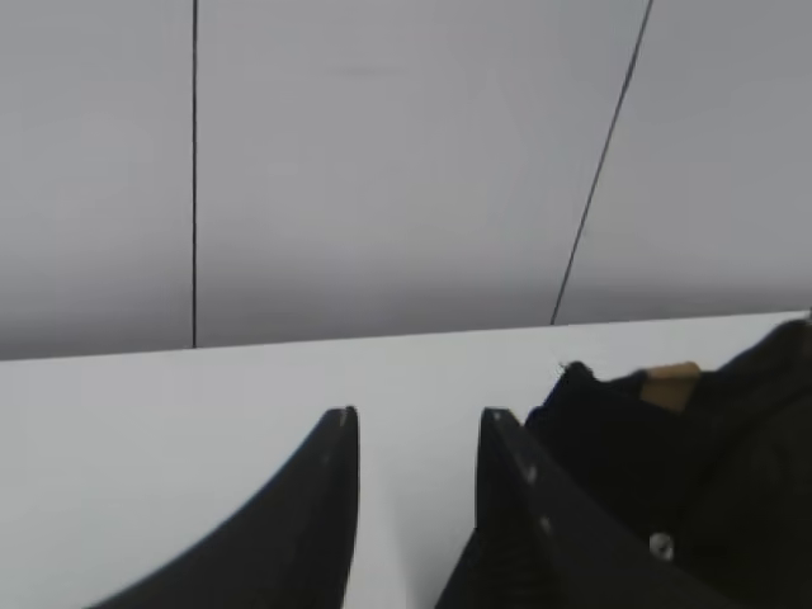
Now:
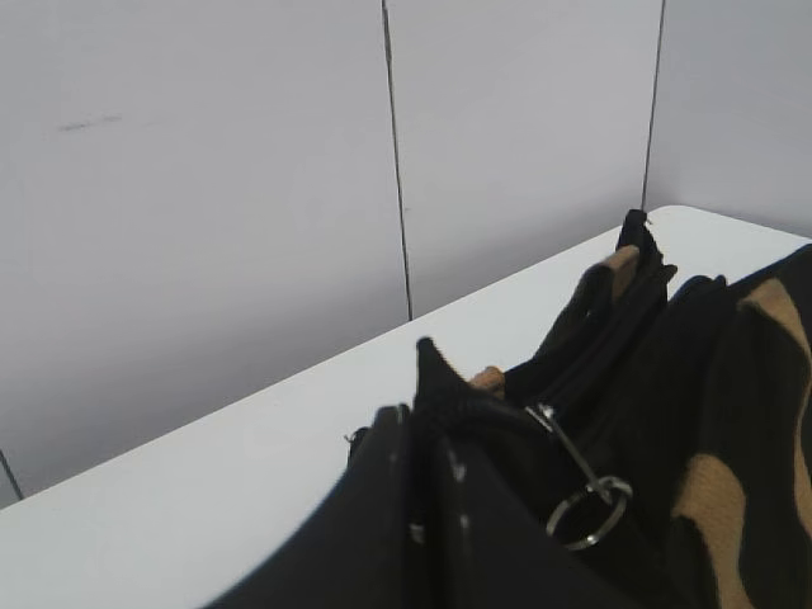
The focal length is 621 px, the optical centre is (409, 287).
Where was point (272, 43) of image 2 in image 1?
[524, 48]
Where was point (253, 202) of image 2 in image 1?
[456, 181]
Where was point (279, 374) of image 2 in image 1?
[420, 339]
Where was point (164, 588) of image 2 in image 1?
hidden
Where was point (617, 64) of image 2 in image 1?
out of view
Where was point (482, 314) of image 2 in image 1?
[627, 350]
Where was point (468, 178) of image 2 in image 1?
[653, 221]
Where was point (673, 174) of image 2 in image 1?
out of view
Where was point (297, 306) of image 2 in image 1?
[457, 284]
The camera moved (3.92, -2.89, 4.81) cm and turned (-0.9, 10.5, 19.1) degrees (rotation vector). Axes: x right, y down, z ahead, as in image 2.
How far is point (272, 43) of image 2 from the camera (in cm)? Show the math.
Match in image 1: (524, 48)
Lens distortion: small
Without the rotation = (524, 48) rotated by (0.9, -10.5, -19.1) degrees = (326, 32)
Parallax in x = 326 − 272 = 54 px
Pixels from centre = 326 − 409 = -83 px
Depth = (focal length × move right − pixels from centre × move ahead) ÷ parallax = (621 × 3.92 − (-83) × 4.81) ÷ 54 = (2434.32 − (-399.23)) ÷ 54 = 2833.55 ÷ 54 = 52.5 cm
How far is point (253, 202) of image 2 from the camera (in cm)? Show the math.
Match in image 1: (456, 181)
Lens distortion: small
Without the rotation = (456, 181) rotated by (0.9, -10.5, -19.1) degrees = (304, 179)
Parallax in x = 304 − 253 = 51 px
Pixels from centre = 304 − 409 = -105 px
Depth = (focal length × move right − pixels from centre × move ahead) ÷ parallax = (621 × 3.92 − (-105) × 4.81) ÷ 51 = (2434.32 − (-505.05)) ÷ 51 = 2939.37 ÷ 51 = 57.6 cm
